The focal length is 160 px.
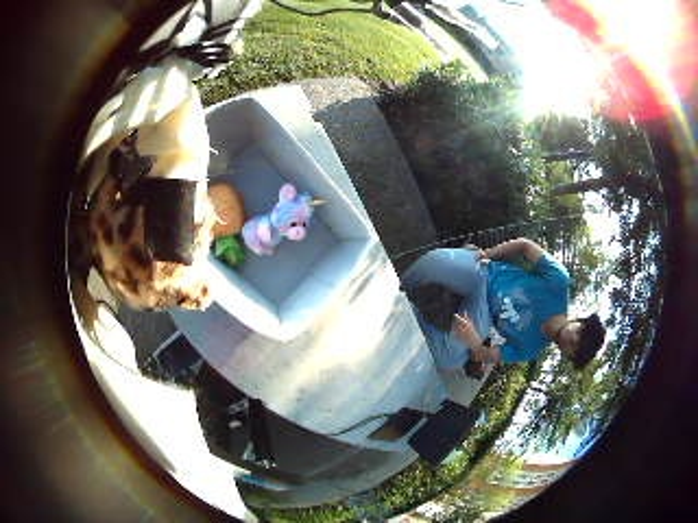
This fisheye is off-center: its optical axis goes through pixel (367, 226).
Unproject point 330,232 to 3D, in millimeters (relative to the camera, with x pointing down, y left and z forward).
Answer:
(-23, 80, 394)

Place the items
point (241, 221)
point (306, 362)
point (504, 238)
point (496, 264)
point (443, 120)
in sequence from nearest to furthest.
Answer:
point (241, 221) < point (306, 362) < point (496, 264) < point (443, 120) < point (504, 238)

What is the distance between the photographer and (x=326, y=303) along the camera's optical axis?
0.24m

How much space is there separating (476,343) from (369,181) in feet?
3.66

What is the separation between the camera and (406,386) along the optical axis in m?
0.57

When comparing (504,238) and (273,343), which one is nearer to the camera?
(273,343)

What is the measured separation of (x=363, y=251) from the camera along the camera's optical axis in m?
0.28

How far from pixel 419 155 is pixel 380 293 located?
4.156ft

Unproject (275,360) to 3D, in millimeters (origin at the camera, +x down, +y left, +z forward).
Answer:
(307, 225, 329)

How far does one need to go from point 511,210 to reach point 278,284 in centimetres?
156.4

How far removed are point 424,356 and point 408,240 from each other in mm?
835

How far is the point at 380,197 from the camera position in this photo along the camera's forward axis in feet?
3.73

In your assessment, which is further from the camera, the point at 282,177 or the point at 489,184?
the point at 489,184

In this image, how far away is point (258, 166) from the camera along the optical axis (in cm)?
31.0

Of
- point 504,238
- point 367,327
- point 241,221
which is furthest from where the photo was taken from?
point 504,238

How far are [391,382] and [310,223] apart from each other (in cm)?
66.7

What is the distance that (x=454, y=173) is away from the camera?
117.9 cm

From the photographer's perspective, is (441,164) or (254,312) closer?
(254,312)

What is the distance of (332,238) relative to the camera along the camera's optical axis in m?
0.40

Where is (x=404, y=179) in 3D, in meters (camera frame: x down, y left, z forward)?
(-0.506, -0.338, 1.271)

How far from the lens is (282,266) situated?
1.114 ft

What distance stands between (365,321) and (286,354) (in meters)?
0.24

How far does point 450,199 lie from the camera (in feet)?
4.27
